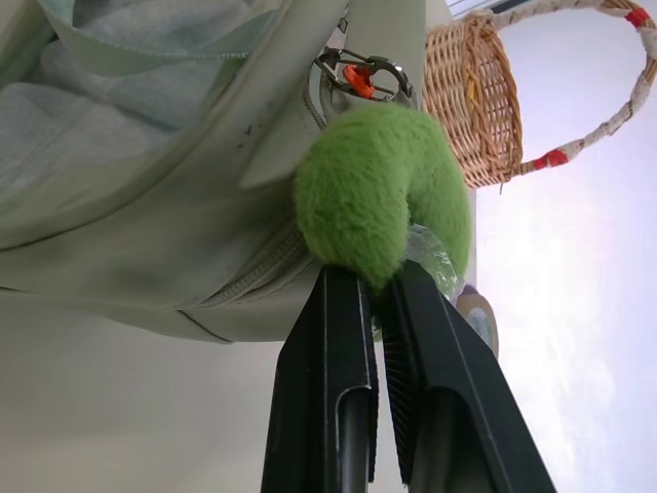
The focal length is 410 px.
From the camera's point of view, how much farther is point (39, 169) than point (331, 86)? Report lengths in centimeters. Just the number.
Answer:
2.9
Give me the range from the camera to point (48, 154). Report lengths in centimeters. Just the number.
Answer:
13.9
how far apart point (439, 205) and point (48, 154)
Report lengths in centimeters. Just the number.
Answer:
13.2
